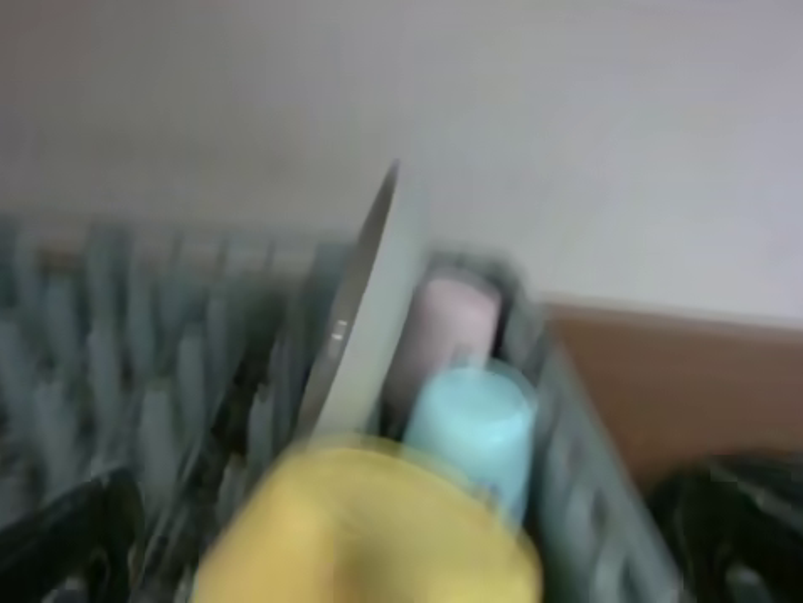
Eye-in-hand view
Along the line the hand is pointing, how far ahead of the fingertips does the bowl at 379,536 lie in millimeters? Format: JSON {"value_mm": 45}
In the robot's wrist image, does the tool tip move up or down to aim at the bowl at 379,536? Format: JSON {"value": "down"}
